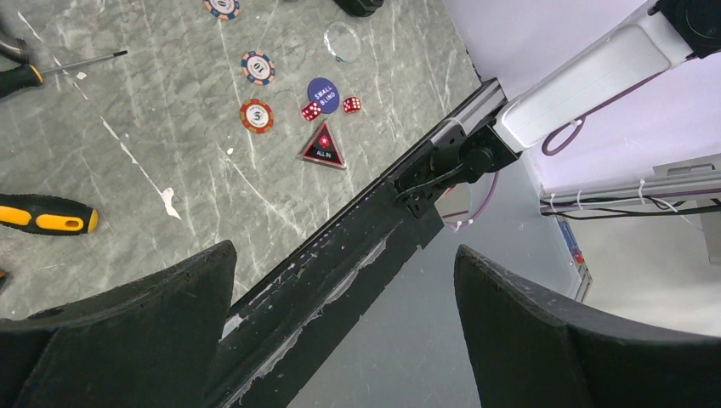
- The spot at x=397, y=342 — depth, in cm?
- 51.0 cm
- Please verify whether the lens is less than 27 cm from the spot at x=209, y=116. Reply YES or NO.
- NO
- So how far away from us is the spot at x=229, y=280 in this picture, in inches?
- 5.5 in
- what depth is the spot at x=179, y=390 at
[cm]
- 10.1 cm
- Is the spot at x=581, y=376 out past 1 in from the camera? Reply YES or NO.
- YES
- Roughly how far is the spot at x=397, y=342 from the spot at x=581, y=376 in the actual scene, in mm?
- 475 mm
